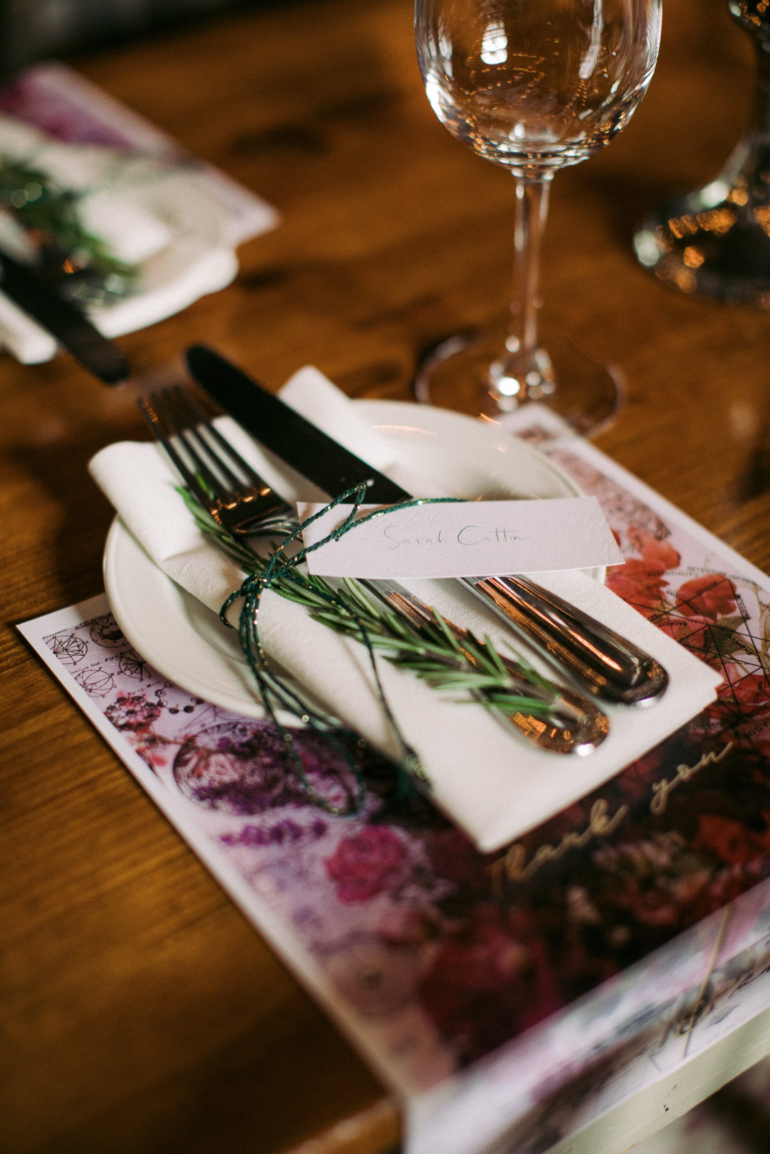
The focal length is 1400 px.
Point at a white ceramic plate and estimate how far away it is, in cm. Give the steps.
Location: (201, 629)
Endpoints: (132, 643), (513, 439)
Size in pixels = √((513 − 132)² + (643 − 439)²) = 432 px
True size ≈ 14.5 cm
Distance from the camera = focal length × true size ÷ size in pixels = 1400 × 14.5 ÷ 432 = 47.0 cm
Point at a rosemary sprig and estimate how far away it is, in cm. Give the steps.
Location: (390, 633)
Endpoints: (179, 491), (546, 712)
Size in pixels = √((546 − 179)² + (712 − 491)²) = 428 px
True size ≈ 13.2 cm
Distance from the camera = focal length × true size ÷ size in pixels = 1400 × 13.2 ÷ 428 = 43.2 cm
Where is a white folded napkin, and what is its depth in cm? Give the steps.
Location: (339, 665)
Endpoints: (95, 457), (616, 771)
Size in pixels = √((616 − 95)² + (771 − 457)²) = 608 px
True size ≈ 18.4 cm
Distance from the camera = focal length × true size ÷ size in pixels = 1400 × 18.4 ÷ 608 = 42.4 cm
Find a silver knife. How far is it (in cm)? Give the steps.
Location: (501, 594)
Endpoints: (186, 355), (653, 698)
Size in pixels = √((653 − 186)² + (698 − 355)²) = 579 px
True size ≈ 18.5 cm
Distance from the camera = focal length × true size ÷ size in pixels = 1400 × 18.5 ÷ 579 = 44.7 cm
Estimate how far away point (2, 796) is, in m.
0.444
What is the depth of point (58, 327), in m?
0.596
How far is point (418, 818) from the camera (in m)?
0.424
